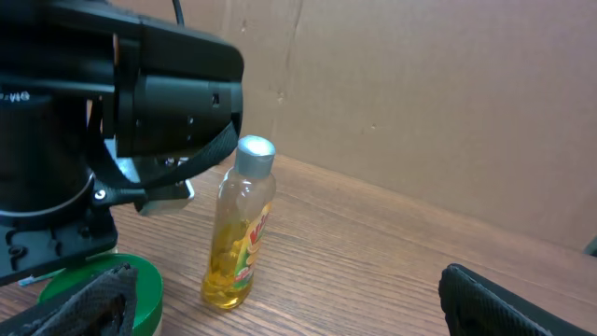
The true width of the yellow bottle is forty-two millimetres.
From the viewpoint of this photo, the yellow bottle is two hundred forty millimetres away.
